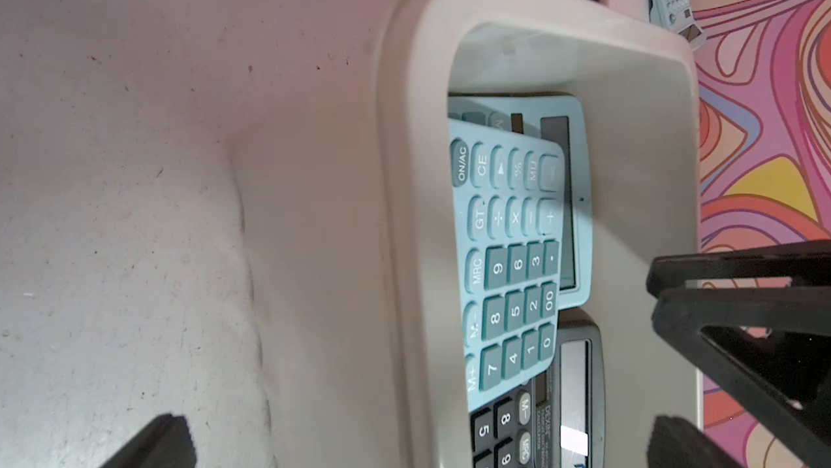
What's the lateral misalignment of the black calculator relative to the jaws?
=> 57 millimeters right
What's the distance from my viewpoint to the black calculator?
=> 262 millimeters
